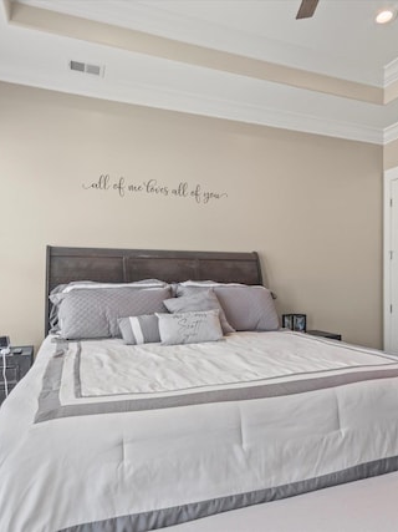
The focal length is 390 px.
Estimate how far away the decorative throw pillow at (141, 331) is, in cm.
253.9
